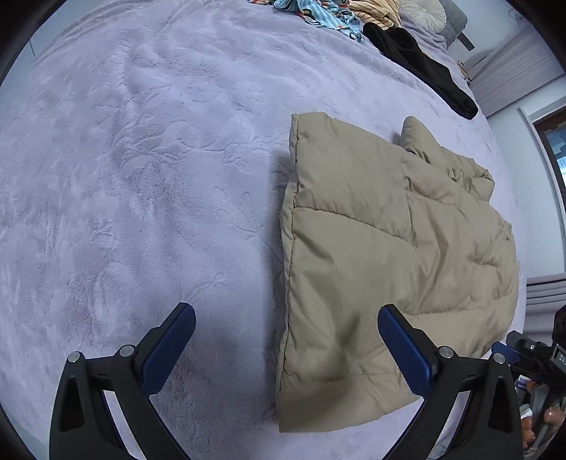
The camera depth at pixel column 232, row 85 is 202 mm.
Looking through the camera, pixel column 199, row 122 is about 179 mm away.
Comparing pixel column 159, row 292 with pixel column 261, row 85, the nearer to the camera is pixel column 159, row 292.
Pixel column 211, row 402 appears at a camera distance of 129 mm.
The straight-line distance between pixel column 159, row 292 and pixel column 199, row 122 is 159 mm.
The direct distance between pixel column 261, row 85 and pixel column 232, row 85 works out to 37 mm.
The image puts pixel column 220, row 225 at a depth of 170 mm.
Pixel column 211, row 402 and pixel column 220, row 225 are 143 mm apart.
